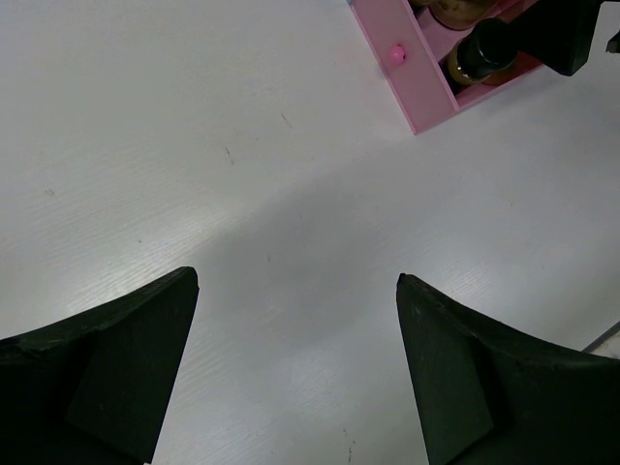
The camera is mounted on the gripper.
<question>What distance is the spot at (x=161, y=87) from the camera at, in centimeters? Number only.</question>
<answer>33.8</answer>
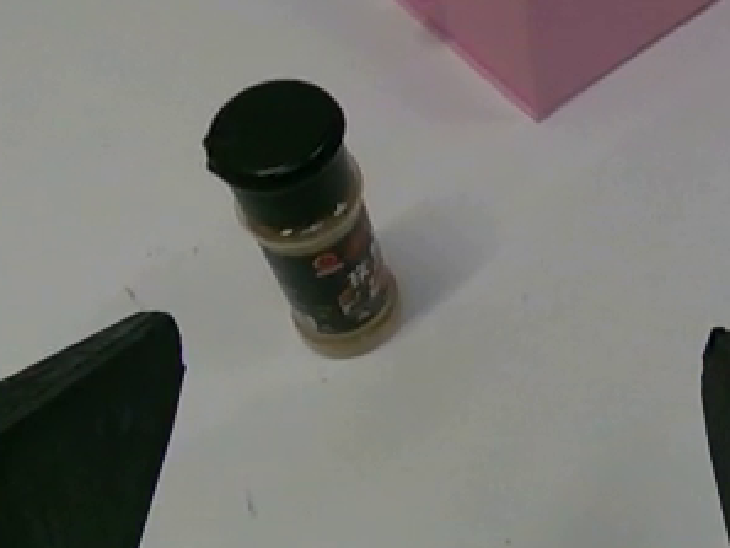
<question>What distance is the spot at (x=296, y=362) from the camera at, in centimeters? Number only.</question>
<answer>35.6</answer>
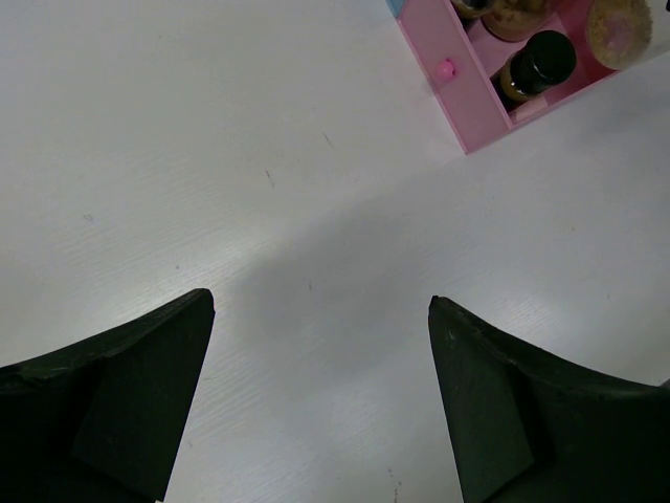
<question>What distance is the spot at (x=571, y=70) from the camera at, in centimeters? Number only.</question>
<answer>29.9</answer>
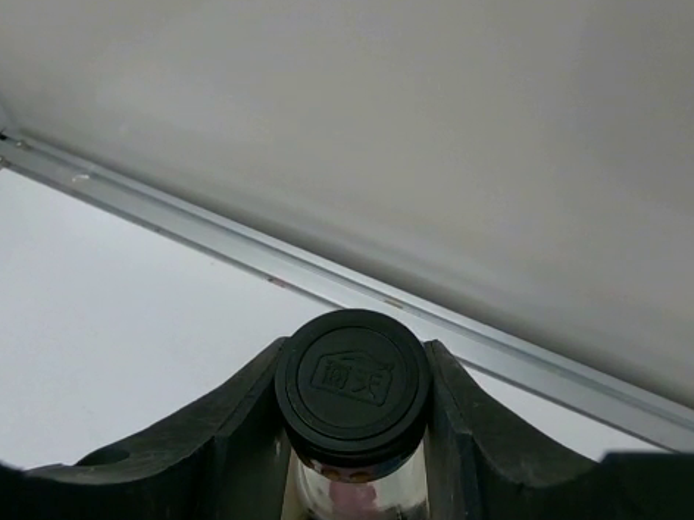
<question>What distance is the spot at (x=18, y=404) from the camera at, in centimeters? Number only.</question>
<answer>46.2</answer>
